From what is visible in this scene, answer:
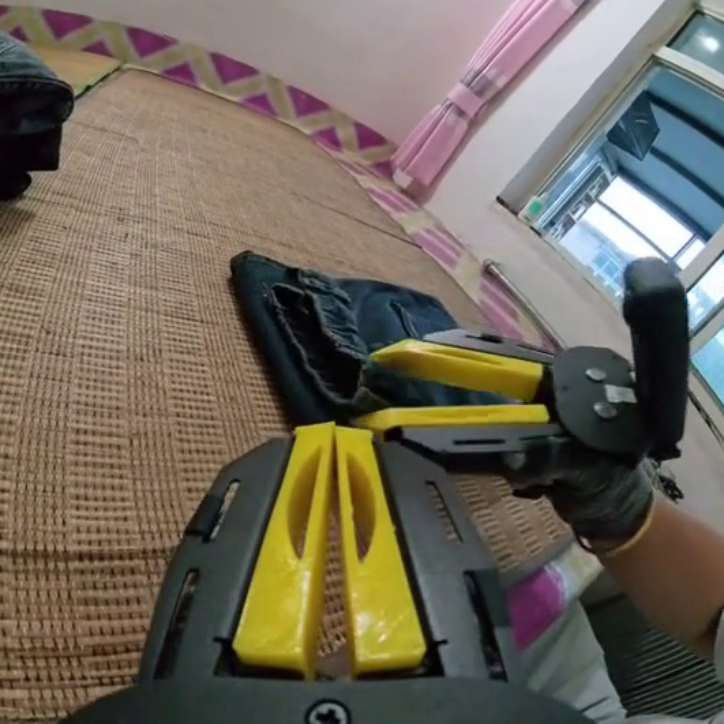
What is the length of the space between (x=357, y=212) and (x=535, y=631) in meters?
0.945

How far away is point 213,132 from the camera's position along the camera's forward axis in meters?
0.860

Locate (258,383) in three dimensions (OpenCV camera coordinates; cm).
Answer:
(-8.3, 1.6, 30.1)

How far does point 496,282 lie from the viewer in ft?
4.957

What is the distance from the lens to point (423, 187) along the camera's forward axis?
1.973m

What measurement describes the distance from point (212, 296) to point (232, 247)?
4.65 inches

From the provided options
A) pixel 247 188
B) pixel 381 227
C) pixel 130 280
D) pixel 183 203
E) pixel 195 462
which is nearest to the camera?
pixel 195 462

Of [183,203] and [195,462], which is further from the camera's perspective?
[183,203]

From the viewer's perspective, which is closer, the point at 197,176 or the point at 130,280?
the point at 130,280

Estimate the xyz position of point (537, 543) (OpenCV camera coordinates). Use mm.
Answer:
(201, 196, 373)

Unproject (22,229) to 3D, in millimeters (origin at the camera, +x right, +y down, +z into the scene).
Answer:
(-304, -136, 259)

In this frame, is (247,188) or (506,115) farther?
(506,115)

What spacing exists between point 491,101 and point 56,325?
7.078ft

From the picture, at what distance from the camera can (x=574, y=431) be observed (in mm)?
176

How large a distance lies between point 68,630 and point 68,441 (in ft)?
0.347

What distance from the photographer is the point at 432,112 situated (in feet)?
5.778

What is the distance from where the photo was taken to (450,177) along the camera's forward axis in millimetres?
1863

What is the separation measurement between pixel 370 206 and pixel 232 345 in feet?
3.036

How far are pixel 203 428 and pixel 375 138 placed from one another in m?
2.189

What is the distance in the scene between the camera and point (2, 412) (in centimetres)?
15.8

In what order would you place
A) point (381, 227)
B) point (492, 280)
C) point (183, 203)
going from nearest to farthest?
point (183, 203) < point (381, 227) < point (492, 280)

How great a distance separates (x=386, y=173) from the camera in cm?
214.0

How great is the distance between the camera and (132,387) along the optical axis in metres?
0.228
